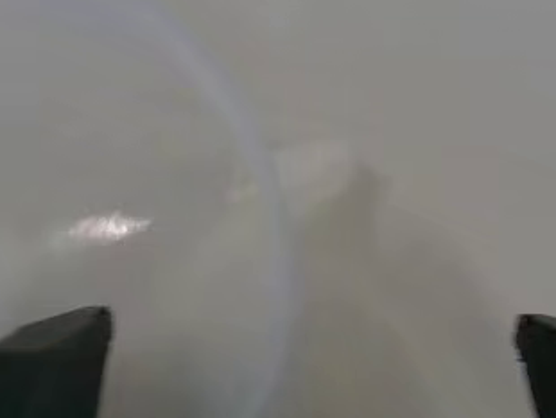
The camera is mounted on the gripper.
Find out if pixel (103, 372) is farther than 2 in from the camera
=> yes
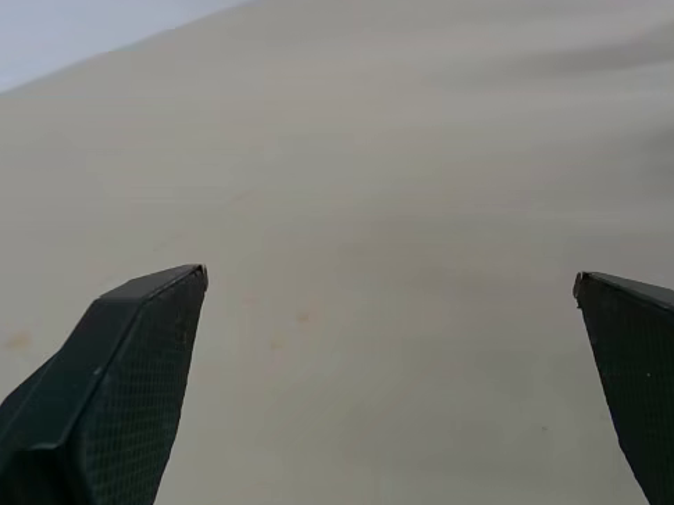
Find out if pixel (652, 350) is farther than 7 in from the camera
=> no
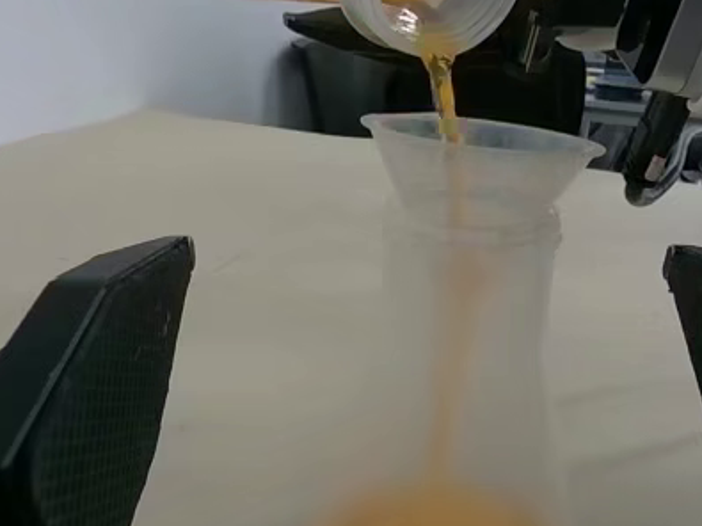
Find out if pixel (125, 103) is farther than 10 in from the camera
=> yes
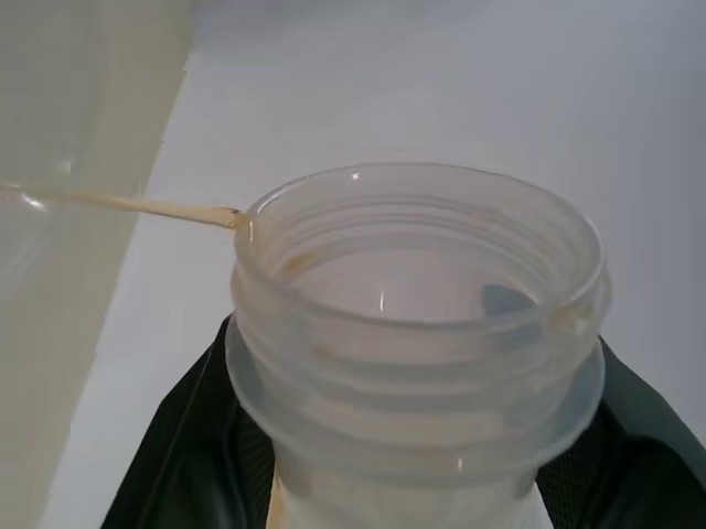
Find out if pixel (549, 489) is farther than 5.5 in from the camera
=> no
